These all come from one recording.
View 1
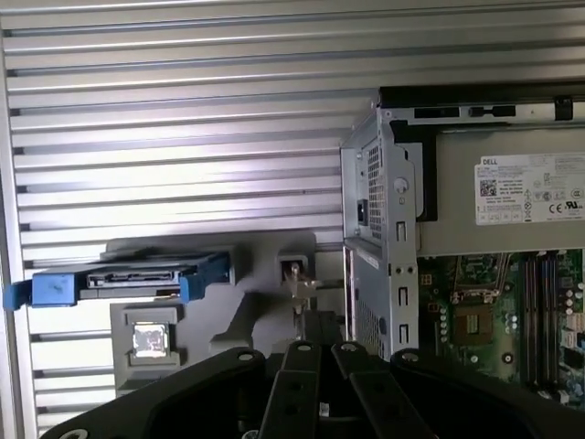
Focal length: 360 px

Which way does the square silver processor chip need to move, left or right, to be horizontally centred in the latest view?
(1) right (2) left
1
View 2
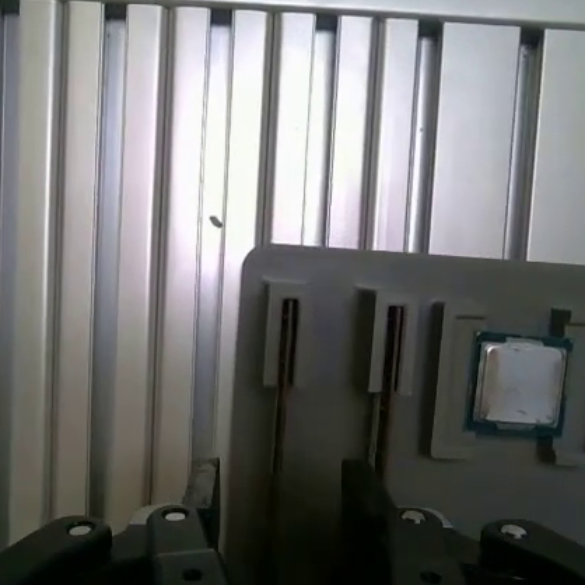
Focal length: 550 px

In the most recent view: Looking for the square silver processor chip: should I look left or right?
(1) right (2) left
1
